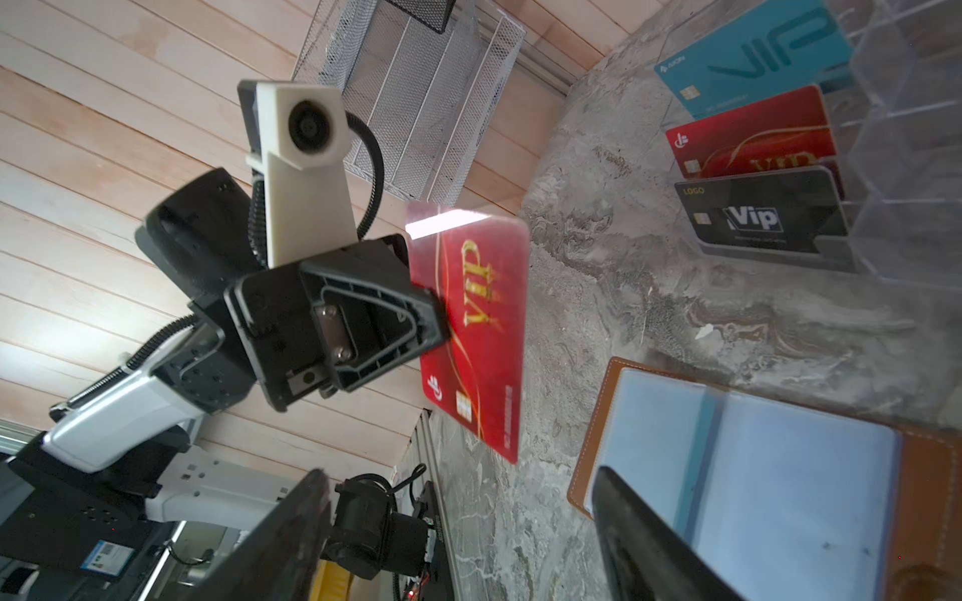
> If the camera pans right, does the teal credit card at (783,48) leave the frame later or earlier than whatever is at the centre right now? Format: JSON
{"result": "later"}
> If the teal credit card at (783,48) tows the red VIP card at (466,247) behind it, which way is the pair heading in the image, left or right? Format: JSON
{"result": "right"}
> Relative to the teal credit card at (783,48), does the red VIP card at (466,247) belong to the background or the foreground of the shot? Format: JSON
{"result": "the foreground"}
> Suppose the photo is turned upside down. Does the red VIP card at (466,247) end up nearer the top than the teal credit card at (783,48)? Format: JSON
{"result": "yes"}
